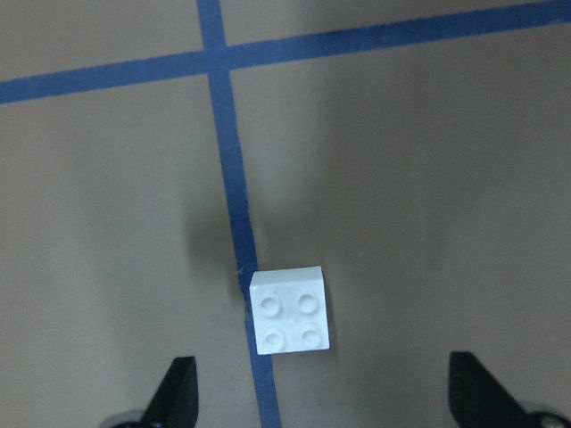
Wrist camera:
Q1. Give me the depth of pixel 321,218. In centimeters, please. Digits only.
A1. 19.0

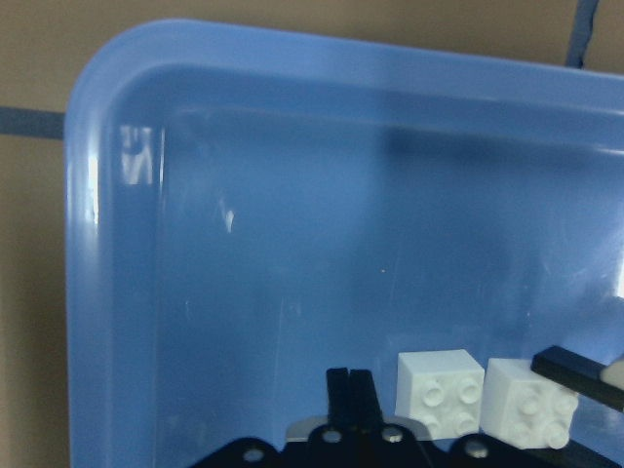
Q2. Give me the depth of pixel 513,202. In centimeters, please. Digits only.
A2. 19.7

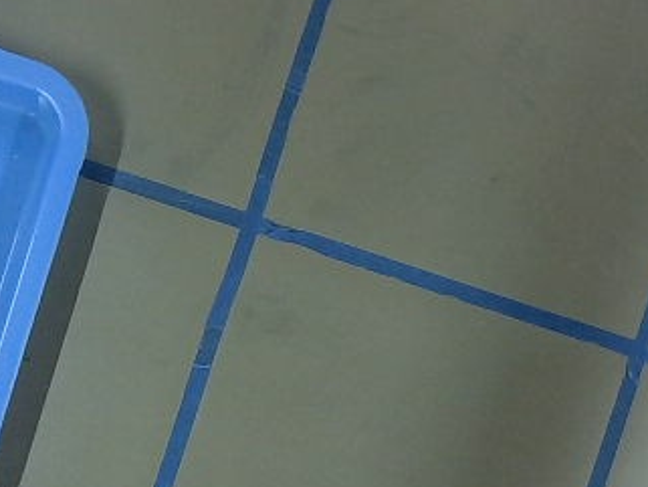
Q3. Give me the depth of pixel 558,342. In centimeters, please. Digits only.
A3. 55.3

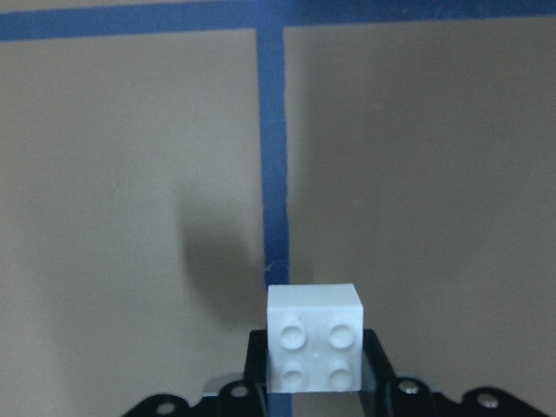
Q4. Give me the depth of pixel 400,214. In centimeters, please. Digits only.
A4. 17.5

